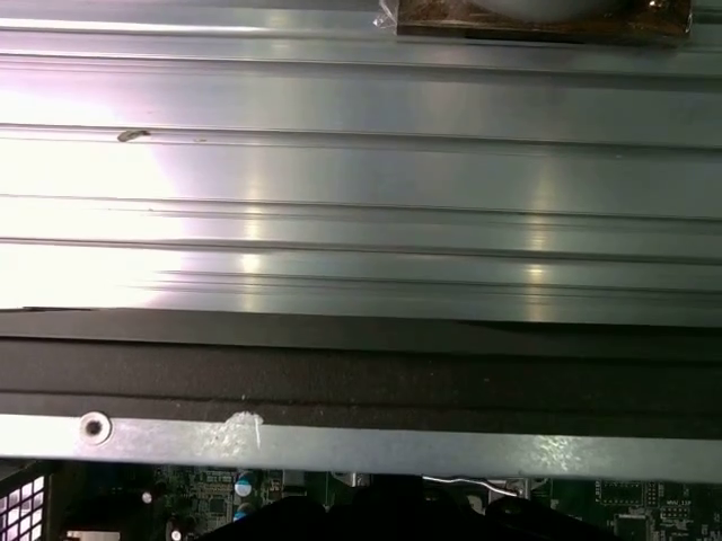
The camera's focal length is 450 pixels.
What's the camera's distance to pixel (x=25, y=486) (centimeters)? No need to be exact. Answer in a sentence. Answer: Pixel (x=25, y=486) is at a depth of 17 cm.
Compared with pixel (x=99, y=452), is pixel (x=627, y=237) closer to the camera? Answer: no
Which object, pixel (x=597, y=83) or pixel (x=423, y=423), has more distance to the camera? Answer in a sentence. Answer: Comparing pixel (x=597, y=83) with pixel (x=423, y=423), the object at greater depth is pixel (x=597, y=83).
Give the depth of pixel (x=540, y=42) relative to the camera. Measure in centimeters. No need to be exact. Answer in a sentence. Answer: The camera is separated from pixel (x=540, y=42) by 24 cm.
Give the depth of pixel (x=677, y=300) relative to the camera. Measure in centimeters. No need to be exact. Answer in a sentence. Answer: Pixel (x=677, y=300) sits 23 cm from the camera.
